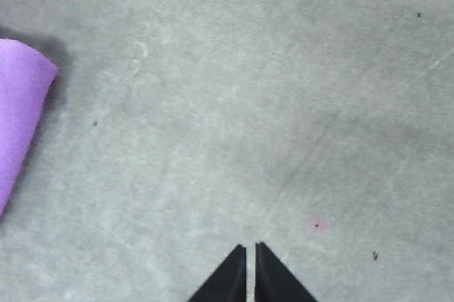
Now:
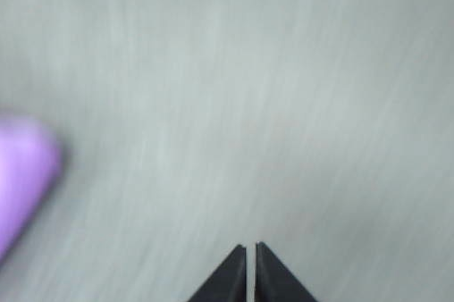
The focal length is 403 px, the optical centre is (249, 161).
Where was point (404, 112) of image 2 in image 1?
out of view
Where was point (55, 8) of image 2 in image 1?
out of view
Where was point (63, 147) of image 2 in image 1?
[54, 53]
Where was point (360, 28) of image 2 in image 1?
out of view
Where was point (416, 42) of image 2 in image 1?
out of view
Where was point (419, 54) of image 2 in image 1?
out of view
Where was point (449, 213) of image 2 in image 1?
out of view
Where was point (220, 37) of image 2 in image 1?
out of view
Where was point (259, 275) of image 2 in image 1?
on the gripper
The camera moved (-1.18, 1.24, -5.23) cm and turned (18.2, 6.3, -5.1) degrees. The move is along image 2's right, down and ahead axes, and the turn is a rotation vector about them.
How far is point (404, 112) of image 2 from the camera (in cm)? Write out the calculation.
Same point in image 1: out of view, so can't triangulate
Depth by eye ≈ 35.1 cm
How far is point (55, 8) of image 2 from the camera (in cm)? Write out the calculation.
Same point in image 1: out of view, so can't triangulate
Depth by eye ≈ 39.4 cm
